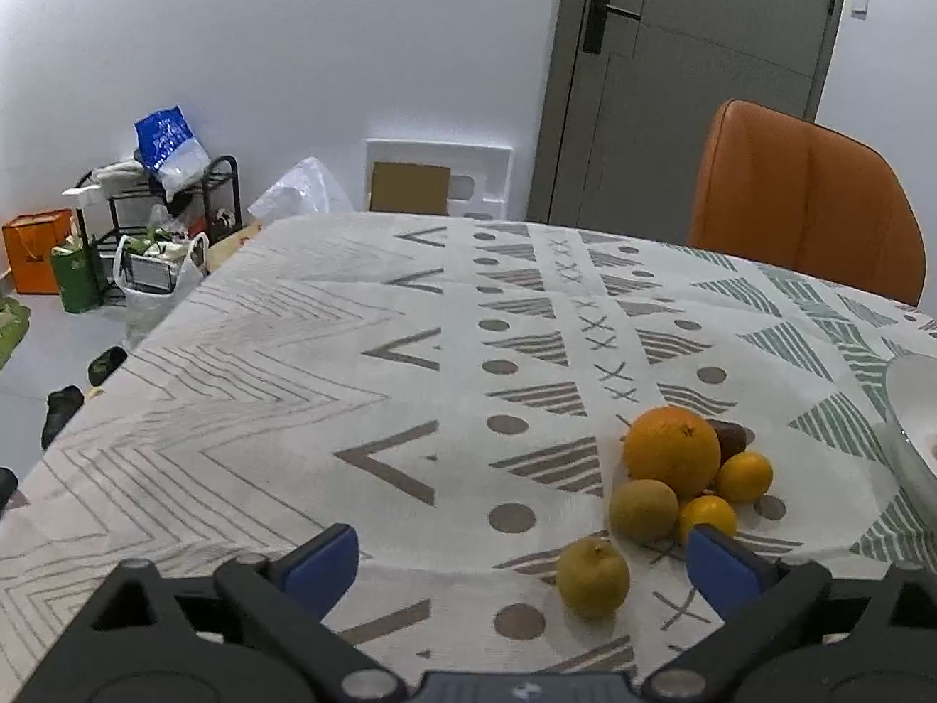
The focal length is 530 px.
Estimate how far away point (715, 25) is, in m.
1.237
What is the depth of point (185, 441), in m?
0.208
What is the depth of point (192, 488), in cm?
18.9
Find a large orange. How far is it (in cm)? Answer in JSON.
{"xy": [670, 444], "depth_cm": 21.4}
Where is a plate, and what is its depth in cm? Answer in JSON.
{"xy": [935, 396], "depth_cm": 30.2}
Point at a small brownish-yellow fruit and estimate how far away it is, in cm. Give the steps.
Position in the image: (592, 576)
Endpoints: (556, 577), (629, 577)
Size in pixels = 629 - 556 = 73 px
Physical size ~ 2.6 cm
Distance = focal length * physical size / size in pixels = 530 * 2.6 / 73 = 18.9 cm
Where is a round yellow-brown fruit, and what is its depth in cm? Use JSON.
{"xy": [745, 476], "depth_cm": 22.5}
